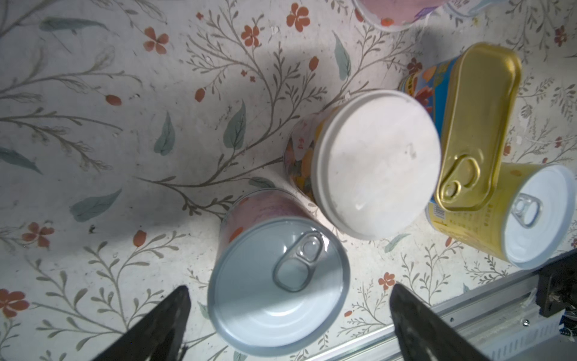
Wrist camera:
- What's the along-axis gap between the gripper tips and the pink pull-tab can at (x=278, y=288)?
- ~0.9 cm
